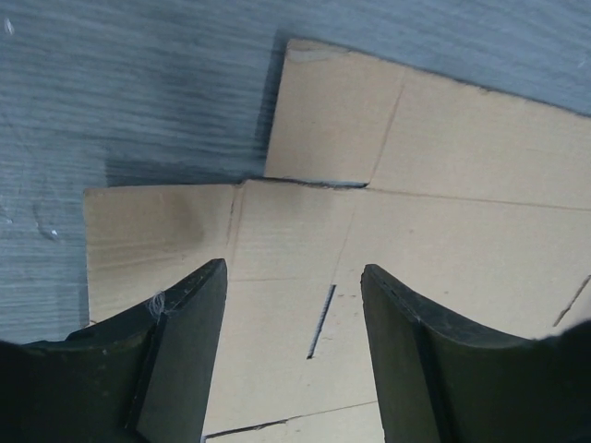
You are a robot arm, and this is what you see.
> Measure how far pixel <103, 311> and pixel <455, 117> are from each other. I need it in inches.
approximately 7.7 in
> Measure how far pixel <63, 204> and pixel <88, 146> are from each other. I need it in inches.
approximately 1.0 in
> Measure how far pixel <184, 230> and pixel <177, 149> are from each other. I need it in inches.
approximately 1.5 in
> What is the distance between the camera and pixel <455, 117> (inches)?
approximately 7.2 in
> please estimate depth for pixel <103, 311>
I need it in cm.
approximately 16.6 cm
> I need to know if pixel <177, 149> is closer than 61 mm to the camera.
nope
